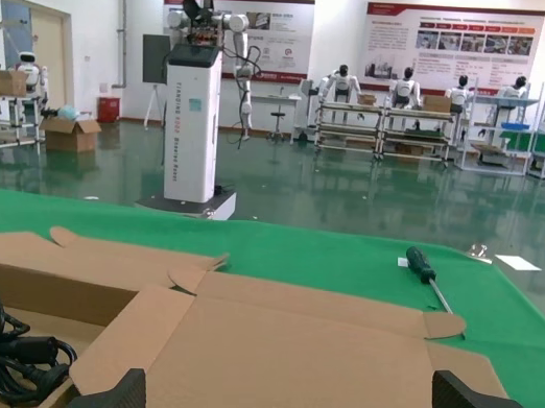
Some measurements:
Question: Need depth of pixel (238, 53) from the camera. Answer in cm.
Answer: around 269 cm

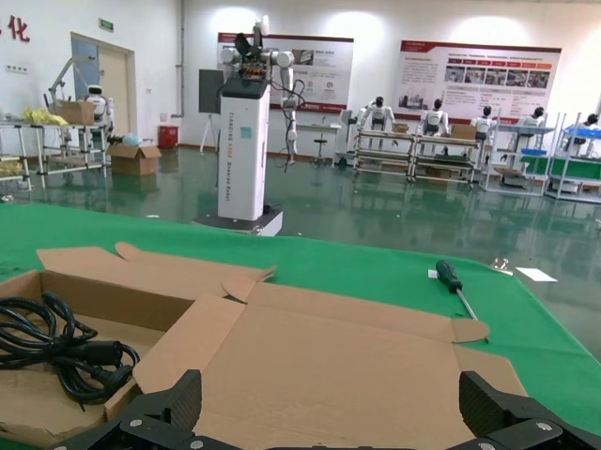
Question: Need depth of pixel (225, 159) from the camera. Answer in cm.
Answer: around 252 cm

